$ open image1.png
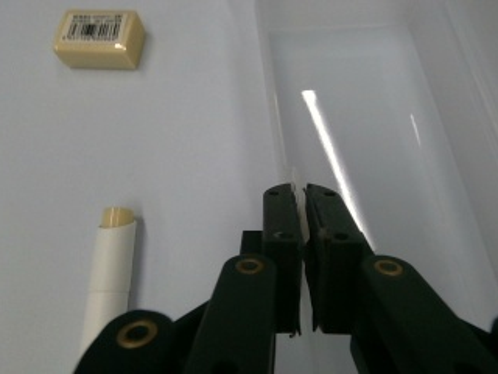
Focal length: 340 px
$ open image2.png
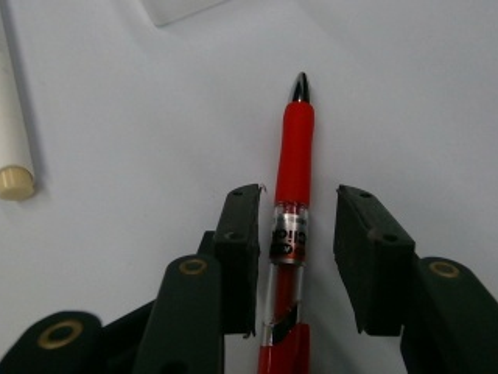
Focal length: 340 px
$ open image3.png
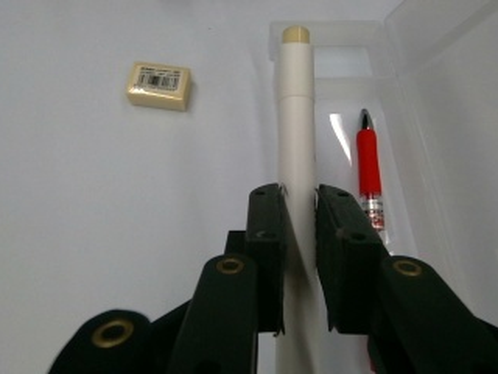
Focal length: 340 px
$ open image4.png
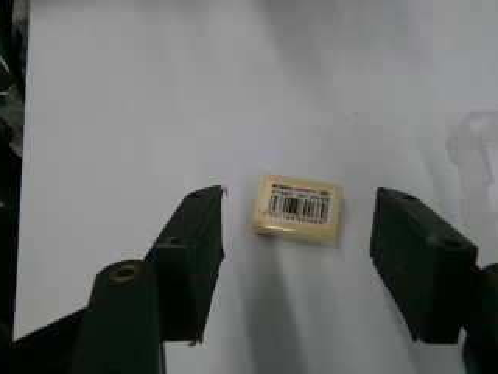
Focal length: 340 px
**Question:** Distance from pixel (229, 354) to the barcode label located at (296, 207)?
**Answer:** 2.3 inches.

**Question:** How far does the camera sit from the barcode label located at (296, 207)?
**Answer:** 5.1 inches.

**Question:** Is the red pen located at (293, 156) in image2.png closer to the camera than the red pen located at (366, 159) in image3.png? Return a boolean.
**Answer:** True

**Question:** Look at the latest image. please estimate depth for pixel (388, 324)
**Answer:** 4.8 inches.

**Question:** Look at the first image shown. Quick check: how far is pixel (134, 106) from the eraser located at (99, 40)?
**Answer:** 1.2 inches.

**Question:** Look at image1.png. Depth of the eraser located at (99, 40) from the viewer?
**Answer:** 5.7 inches.

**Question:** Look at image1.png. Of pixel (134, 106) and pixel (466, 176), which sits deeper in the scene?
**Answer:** Pixel (134, 106).

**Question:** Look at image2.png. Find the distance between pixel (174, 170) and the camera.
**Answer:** 5.0 inches.

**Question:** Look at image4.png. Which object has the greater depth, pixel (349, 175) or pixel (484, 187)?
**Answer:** Pixel (349, 175).

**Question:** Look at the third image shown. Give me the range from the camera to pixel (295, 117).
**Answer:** 3.6 inches.

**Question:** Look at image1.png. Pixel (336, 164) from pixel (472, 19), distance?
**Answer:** 3.8 inches.

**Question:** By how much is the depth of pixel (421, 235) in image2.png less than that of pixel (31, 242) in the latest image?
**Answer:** 1.5 inches.

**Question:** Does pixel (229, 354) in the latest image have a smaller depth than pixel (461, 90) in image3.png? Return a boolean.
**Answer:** True

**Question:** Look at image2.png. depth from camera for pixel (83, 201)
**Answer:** 4.9 inches.

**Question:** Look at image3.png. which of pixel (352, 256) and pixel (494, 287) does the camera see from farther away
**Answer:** Pixel (494, 287).

